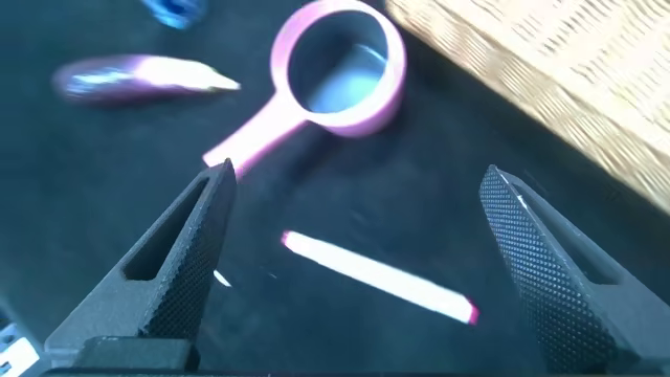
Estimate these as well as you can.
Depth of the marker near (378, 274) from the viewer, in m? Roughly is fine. 0.27 m.
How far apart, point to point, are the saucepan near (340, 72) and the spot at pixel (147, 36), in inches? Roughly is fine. 8 in.
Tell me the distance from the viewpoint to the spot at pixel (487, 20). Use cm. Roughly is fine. 20 cm.
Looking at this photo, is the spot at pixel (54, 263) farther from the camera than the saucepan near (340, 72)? Yes.
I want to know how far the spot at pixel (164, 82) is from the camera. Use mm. 298 mm.
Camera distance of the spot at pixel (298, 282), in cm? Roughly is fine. 29 cm.
